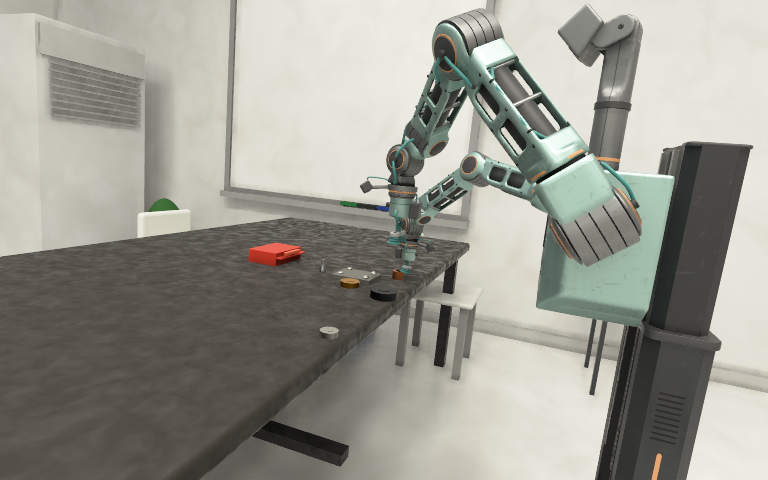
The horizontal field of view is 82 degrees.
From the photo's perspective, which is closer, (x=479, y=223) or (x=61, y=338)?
(x=61, y=338)

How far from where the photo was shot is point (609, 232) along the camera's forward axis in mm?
624

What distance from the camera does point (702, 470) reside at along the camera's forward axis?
1.910 m

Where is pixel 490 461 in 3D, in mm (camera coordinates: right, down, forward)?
(442, 919, 1835)

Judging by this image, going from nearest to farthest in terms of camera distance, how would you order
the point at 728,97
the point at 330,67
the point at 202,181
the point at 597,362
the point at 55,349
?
the point at 55,349, the point at 597,362, the point at 728,97, the point at 330,67, the point at 202,181

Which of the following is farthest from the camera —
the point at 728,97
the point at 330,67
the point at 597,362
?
the point at 330,67

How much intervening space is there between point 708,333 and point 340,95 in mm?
3134

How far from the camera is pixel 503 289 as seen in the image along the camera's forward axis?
3286 mm

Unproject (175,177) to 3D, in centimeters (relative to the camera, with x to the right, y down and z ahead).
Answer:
(-199.4, -59.8, 423.0)

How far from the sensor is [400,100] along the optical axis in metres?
3.321

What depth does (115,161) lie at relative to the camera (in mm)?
3648

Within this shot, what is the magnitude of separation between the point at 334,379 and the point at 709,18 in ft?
10.074

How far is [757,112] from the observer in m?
2.641

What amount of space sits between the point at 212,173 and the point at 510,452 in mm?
3399

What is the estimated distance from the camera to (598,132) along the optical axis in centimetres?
85.6

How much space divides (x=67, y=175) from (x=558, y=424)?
3682 millimetres

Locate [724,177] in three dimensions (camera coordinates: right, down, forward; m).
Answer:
(0.564, -0.104, 0.733)

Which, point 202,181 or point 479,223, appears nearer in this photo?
point 479,223

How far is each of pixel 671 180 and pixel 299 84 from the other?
332.1 centimetres

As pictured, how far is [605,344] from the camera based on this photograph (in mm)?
3076

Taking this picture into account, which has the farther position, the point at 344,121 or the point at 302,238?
the point at 344,121

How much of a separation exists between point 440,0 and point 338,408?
2.772 m

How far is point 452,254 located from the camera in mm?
2221
